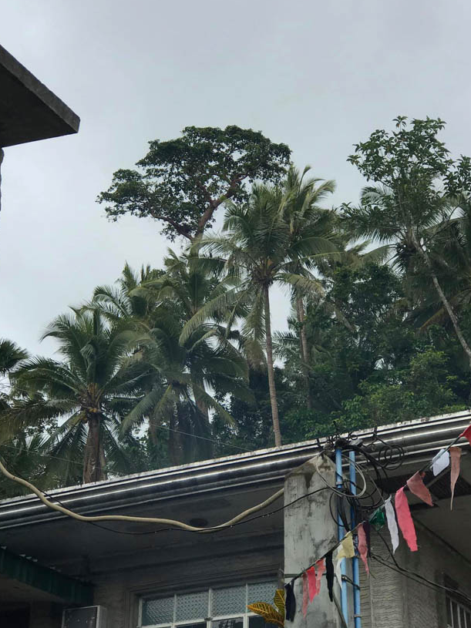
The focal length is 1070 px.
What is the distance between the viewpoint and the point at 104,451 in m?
40.3

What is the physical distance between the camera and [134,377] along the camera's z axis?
135ft

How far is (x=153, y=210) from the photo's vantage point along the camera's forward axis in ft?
174

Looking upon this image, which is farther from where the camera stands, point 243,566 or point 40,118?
point 243,566

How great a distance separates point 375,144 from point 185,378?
11.5m

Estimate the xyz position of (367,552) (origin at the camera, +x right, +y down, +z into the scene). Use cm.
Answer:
(102, 185, 832)

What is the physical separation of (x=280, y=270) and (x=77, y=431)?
9683 mm

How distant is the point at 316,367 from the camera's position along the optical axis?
40709 mm

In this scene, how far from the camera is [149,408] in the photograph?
40.7m

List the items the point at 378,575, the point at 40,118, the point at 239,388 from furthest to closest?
the point at 239,388
the point at 378,575
the point at 40,118

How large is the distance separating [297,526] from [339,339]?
1245 inches

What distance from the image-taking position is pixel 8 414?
37059 mm

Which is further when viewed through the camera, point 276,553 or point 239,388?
point 239,388

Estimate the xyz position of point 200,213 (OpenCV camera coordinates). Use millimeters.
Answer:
(-1713, -4987, 52709)

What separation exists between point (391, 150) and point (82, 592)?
30235 mm

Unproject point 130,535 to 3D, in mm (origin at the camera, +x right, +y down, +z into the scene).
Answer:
(-1211, 2555, 12371)

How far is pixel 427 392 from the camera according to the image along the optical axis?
36.0 meters

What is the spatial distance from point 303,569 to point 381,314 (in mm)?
33073

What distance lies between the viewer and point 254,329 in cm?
4052

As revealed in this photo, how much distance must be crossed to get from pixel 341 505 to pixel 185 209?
44218mm

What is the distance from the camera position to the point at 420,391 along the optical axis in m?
36.4

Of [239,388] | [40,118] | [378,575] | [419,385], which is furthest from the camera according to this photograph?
[239,388]
